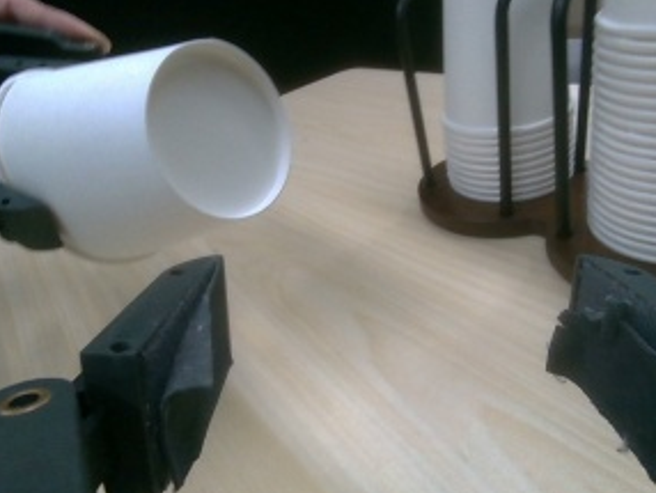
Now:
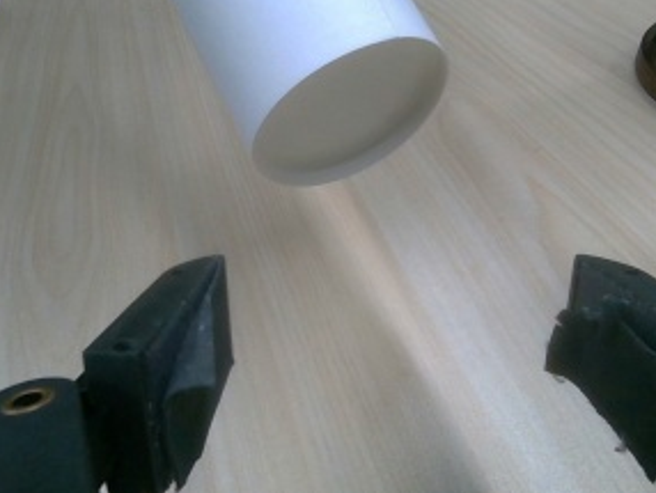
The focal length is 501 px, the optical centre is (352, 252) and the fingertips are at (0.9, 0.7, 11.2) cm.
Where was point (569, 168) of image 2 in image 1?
[387, 297]
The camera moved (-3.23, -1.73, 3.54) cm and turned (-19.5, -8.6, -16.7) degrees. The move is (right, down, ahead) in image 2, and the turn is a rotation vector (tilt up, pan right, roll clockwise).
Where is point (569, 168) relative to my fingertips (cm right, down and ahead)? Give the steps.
Same point in image 1: (387, 297)
Lens distortion: small
With the camera's turn undone = (387, 297) rotated by (19.5, 8.6, 16.7) degrees = (476, 145)
Parallax in x = 476 - 569 = -93 px
Pixels from centre = 476 - 352 = 124 px
Depth = (focal length * move right - pixels from centre * move ahead) / parallax = (501 * (-3.23) - 124 * 3.54) / (-93) = (-1618.23 - 438.96) / (-93) = -2057.19 / (-93) = 22.1 cm
Right of the camera = (x - centre x) * depth / focal length = (569 - 352) * 22.1 / 501 = 9.6 cm
Down from the camera = (y - centre y) * depth / focal length = (168 - 252) * 22.1 / 501 = -3.7 cm
Offset = (right, down, depth) - fingertips = (9.6, -3.7, 22.1) - (0.9, 0.7, 11.2) = (8.7, -4.4, 10.9) cm
Is that point where the fingertips would close? no
